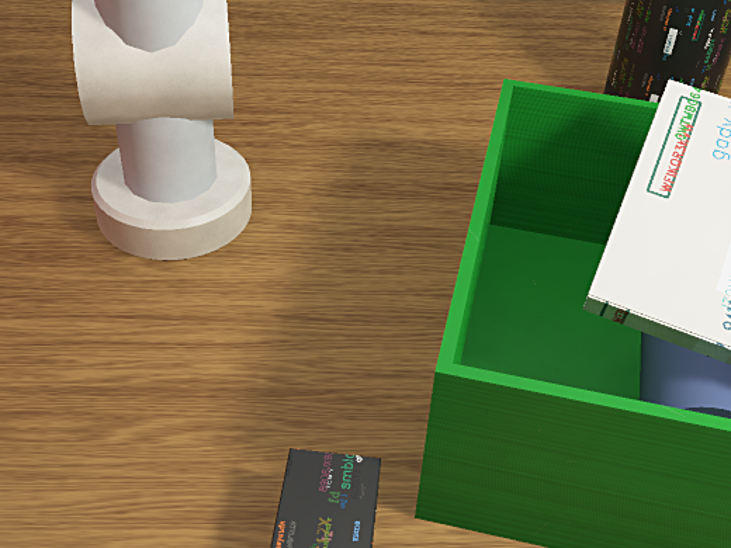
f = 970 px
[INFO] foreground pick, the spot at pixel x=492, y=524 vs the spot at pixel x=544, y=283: spot at pixel x=492, y=524
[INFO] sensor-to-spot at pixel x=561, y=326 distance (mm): 629
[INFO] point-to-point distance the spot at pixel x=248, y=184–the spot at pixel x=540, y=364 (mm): 237
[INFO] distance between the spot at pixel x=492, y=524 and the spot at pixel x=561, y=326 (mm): 165
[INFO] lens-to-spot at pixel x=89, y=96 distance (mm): 577
